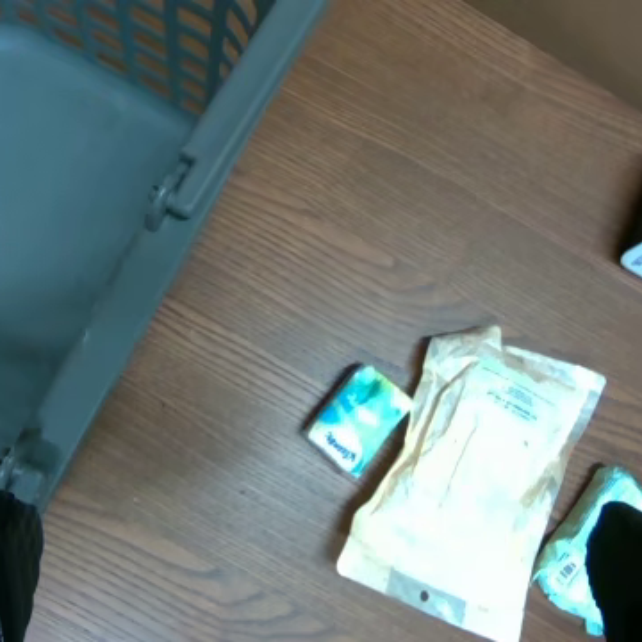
Suppose the gripper grabbed at its current spot and missed the beige pouch; from the camera's view, was the miss to the right or left of the beige pouch?
left

Which side of the beige pouch do I nudge, right or left, so it ends up closer to the middle of the image?
right

